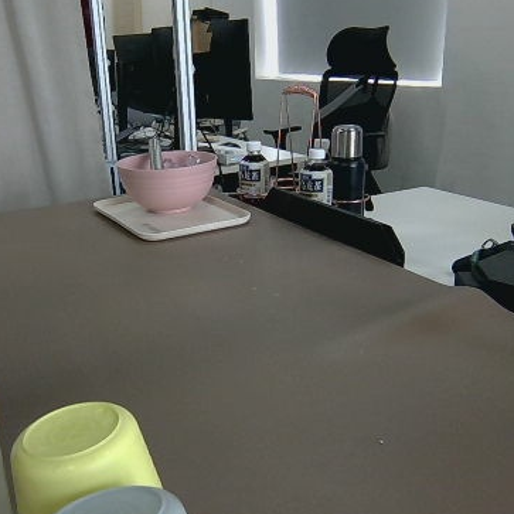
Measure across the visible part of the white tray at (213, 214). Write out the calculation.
Physical span ~ 26.1 cm
Edges: (111, 218), (248, 218)
Span in pixels = 248 - 111 = 137 px
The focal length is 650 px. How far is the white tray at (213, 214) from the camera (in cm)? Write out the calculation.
Depth = focal length * physical span / span in pixels = 650 * 26.1 / 137 = 123.8 cm
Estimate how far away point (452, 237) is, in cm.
134.9
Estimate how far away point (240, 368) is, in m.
0.672
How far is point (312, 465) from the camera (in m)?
0.517
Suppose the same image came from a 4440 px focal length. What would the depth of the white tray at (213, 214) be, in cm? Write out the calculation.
Depth = focal length * physical span / span in pixels = 4440 * 26.1 / 137 = 845.9 cm
